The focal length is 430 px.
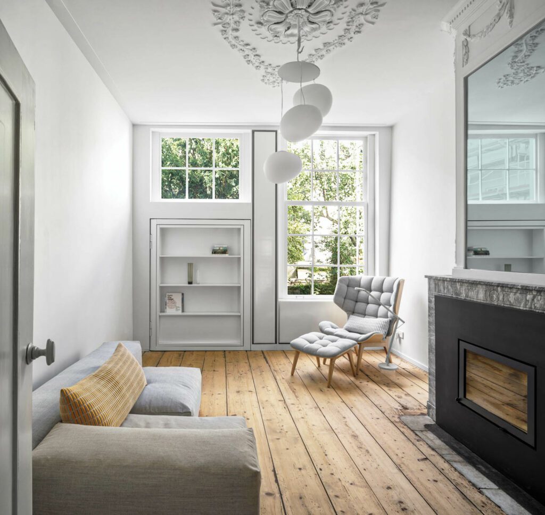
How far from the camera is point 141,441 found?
1593mm

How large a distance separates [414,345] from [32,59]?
4.21 metres

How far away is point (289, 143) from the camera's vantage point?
5457mm

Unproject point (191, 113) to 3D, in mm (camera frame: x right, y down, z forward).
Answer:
(-927, -1662, 4914)

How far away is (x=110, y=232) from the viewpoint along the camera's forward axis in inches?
167

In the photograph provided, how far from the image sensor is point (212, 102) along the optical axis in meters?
4.56

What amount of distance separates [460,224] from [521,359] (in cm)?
98

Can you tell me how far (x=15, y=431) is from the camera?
3.49ft

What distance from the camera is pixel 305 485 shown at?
222 centimetres

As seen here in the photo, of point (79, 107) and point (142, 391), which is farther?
point (79, 107)

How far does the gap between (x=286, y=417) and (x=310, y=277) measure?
2.58m

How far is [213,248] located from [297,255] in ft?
3.57

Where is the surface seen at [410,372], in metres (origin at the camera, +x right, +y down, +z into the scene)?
(1.41, 1.17, 4.38)

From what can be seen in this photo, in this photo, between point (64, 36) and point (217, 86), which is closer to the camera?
point (64, 36)

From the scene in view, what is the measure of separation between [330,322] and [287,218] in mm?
1423

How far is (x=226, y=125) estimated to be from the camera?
17.6 feet

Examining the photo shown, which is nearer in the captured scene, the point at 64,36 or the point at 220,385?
the point at 64,36

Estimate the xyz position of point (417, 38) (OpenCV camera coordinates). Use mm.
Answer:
(1073, -1625, 3162)

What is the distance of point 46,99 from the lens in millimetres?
2598

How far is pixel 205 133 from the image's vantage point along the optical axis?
18.0 feet

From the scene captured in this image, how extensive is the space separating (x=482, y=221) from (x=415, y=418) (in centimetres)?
152

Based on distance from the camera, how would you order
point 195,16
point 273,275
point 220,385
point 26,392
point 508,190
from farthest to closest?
point 273,275 > point 220,385 > point 195,16 > point 508,190 > point 26,392

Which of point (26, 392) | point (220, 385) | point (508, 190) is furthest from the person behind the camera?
point (220, 385)
